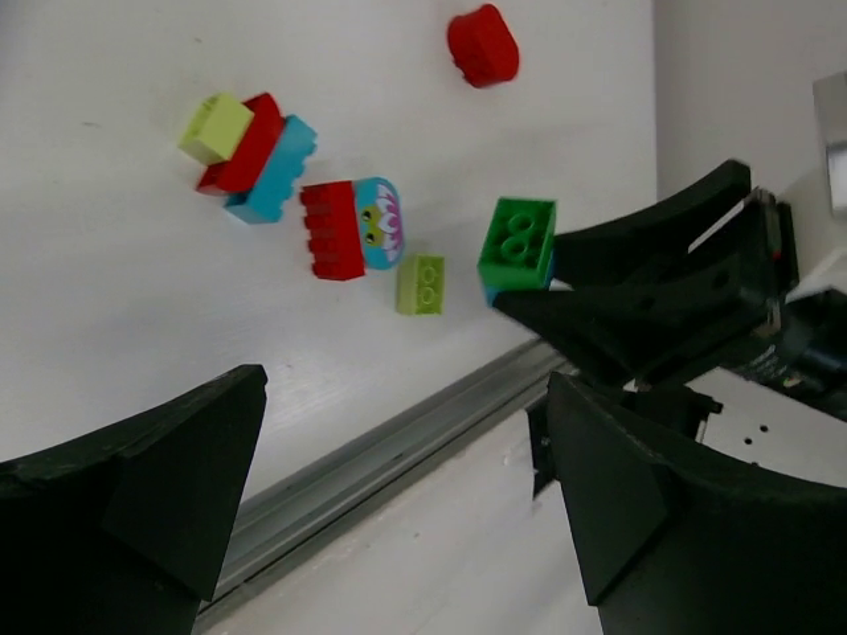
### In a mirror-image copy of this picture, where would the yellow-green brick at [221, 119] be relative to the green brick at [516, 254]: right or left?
right

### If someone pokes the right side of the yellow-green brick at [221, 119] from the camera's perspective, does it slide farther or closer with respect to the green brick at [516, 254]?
farther

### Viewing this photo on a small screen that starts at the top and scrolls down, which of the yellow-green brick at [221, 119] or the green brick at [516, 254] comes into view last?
the green brick

